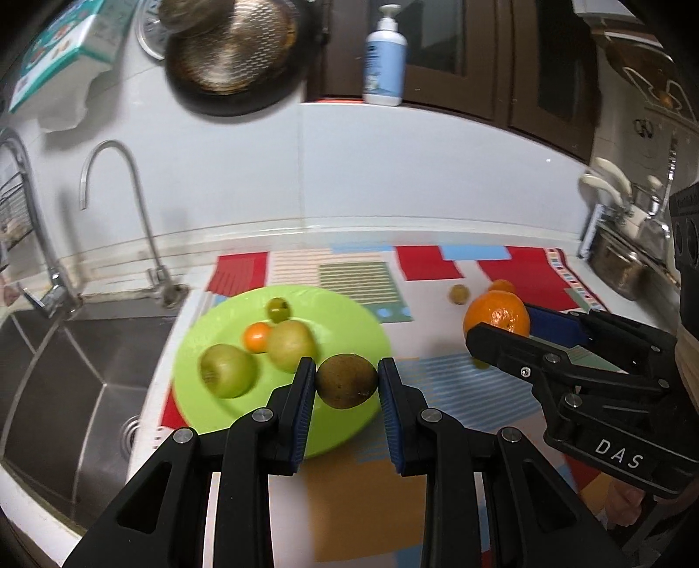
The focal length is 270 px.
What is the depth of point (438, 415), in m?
0.08
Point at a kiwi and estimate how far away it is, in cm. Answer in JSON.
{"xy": [346, 381], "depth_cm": 10.9}
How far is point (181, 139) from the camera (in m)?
0.30
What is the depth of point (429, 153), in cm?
37.7
